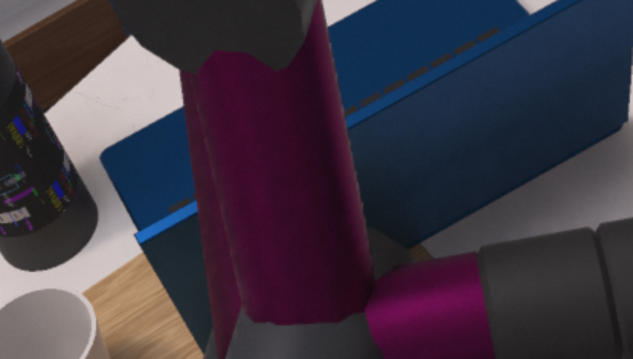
- which nearer the cup located at (40, 356) or pixel (530, 268): pixel (530, 268)
- which nearer pixel (138, 261) or pixel (441, 153): pixel (441, 153)
- which nearer pixel (540, 110) or pixel (70, 155): pixel (540, 110)
- depth of pixel (606, 119): 1.10m
- dist pixel (548, 147) to the cup located at (40, 356): 0.35m
- pixel (548, 147) distance from viewpoint: 1.08m
- range pixel (606, 119) to pixel (530, 268): 0.44m
